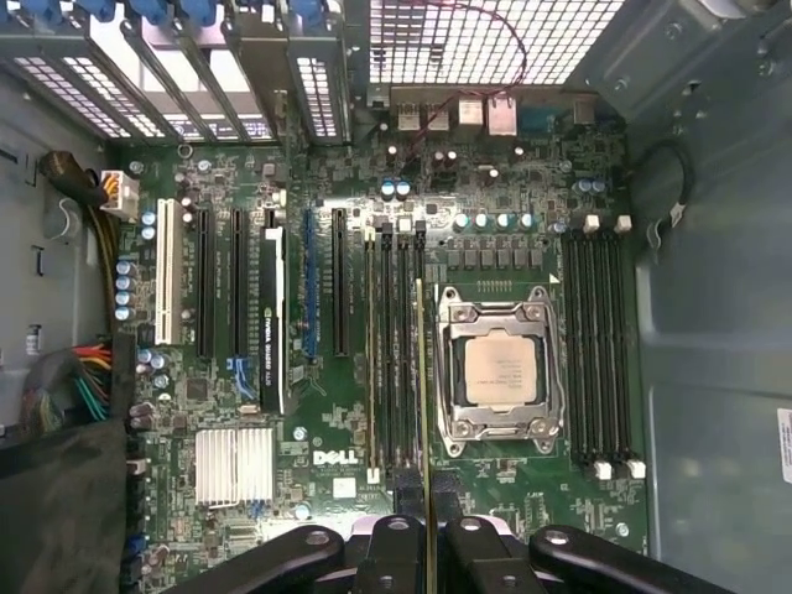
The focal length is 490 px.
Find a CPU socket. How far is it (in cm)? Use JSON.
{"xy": [496, 347], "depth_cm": 29.7}
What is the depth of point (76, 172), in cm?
24.8
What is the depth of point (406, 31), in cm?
22.7
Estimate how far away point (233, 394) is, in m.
0.295
